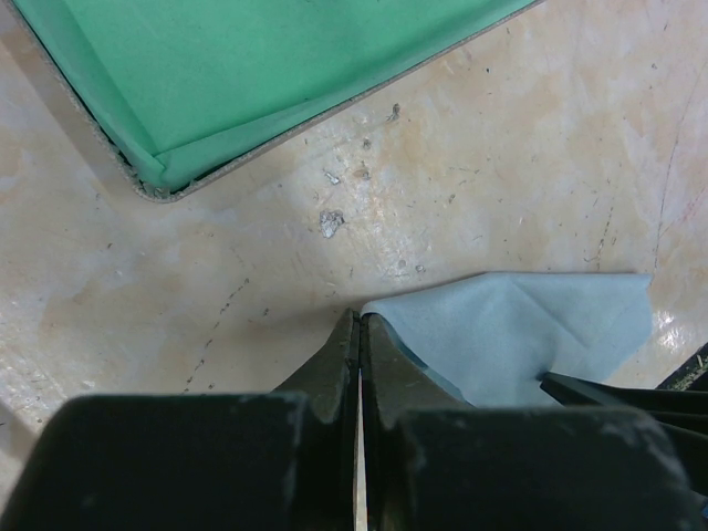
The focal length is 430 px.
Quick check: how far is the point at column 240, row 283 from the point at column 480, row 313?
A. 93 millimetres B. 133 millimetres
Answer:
A.
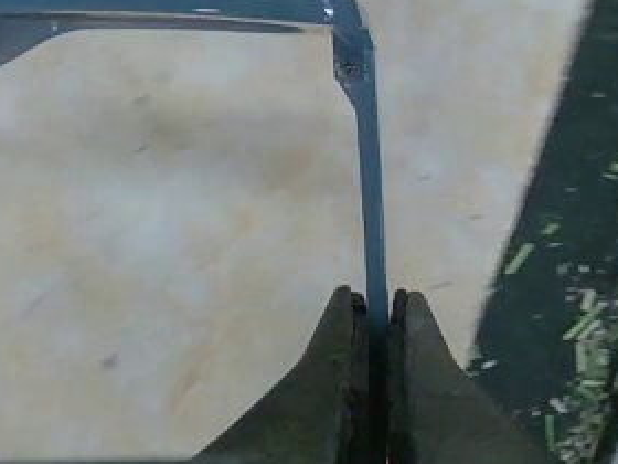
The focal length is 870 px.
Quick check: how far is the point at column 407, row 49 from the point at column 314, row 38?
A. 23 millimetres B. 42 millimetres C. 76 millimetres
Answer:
A.
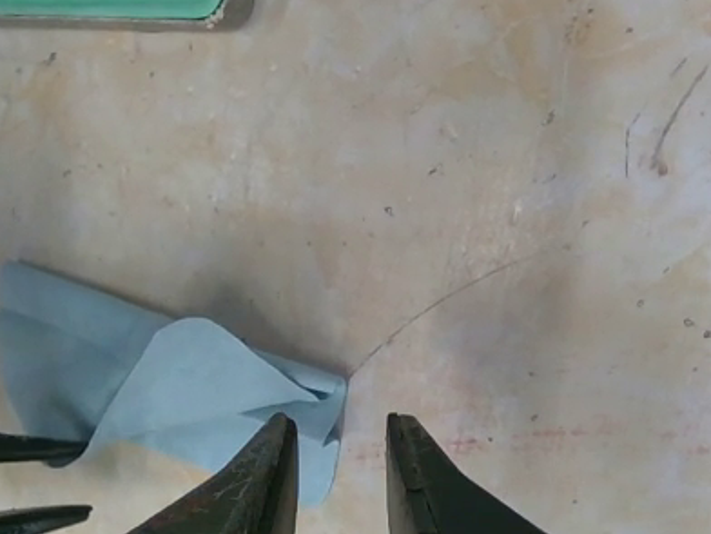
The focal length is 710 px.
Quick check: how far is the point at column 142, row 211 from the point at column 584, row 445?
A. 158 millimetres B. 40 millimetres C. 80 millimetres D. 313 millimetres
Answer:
A.
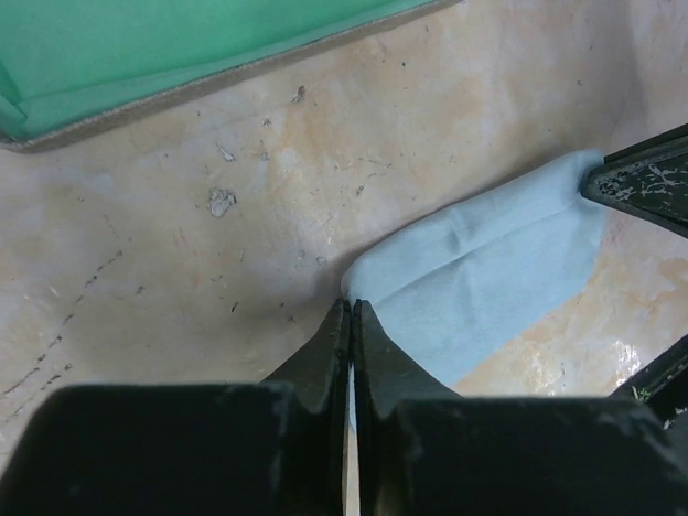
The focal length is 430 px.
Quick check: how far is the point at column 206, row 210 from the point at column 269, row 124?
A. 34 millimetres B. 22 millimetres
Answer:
A.
